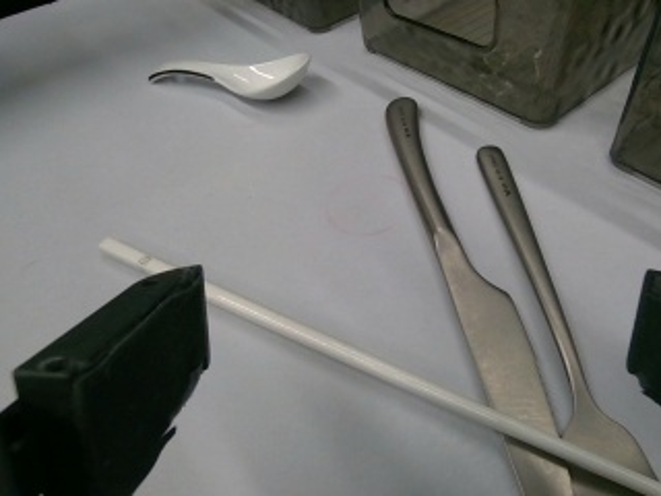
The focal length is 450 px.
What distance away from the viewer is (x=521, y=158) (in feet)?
0.677

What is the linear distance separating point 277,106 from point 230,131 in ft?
0.109

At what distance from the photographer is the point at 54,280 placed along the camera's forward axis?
21.7cm

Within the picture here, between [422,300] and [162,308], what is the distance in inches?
4.52

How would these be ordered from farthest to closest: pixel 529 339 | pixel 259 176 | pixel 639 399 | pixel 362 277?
pixel 259 176
pixel 362 277
pixel 529 339
pixel 639 399

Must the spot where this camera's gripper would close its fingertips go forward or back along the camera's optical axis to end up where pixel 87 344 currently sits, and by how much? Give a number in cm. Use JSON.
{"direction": "back", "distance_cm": 5.1}

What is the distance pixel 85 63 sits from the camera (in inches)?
14.80

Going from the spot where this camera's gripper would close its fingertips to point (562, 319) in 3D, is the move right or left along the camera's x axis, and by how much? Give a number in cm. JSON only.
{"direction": "right", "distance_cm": 6.1}

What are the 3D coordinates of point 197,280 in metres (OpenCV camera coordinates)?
(-0.023, 0.006, 0.081)

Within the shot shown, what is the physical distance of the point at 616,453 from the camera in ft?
0.394

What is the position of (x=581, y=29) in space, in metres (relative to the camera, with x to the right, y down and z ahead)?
(0.109, -0.095, 0.184)

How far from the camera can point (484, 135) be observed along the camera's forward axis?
22.2 cm

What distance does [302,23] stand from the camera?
13.47 inches

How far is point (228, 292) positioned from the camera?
0.620ft

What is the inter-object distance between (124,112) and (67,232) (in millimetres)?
109

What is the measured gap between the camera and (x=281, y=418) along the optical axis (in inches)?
5.90

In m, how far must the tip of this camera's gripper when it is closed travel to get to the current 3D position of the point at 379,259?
0.073

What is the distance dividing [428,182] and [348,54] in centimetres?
14.7

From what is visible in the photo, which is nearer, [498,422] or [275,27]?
[498,422]

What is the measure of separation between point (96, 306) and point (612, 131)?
250 millimetres

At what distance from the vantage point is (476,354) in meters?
0.148

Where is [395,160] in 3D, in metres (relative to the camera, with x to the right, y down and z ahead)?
(0.033, -0.044, 0.223)

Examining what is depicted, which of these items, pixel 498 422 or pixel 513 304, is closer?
pixel 498 422

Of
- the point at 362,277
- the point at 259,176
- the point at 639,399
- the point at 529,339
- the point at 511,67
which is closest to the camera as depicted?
the point at 639,399

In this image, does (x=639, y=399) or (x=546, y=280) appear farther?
(x=546, y=280)

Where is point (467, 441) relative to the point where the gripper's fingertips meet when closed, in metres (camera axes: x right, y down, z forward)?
(0.022, 0.052, 0.021)

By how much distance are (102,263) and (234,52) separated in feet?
0.647
